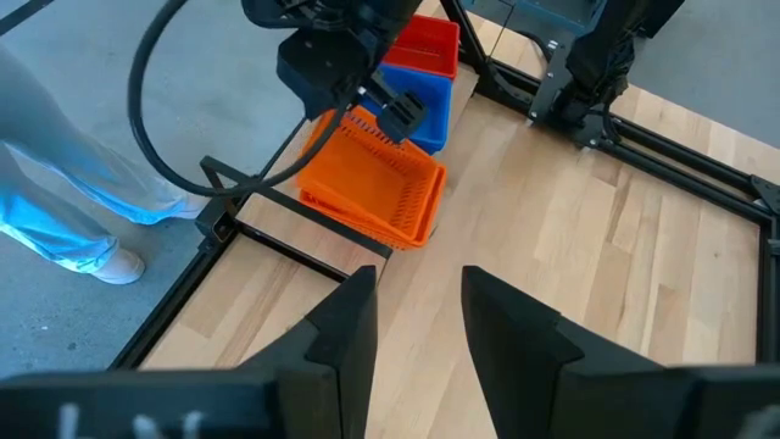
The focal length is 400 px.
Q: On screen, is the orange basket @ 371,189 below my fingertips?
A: no
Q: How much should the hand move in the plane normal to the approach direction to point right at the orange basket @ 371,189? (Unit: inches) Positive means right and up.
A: (-1.3, -3.5)
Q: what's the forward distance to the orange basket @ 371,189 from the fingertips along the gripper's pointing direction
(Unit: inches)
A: 15.5
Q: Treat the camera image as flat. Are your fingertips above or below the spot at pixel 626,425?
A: above
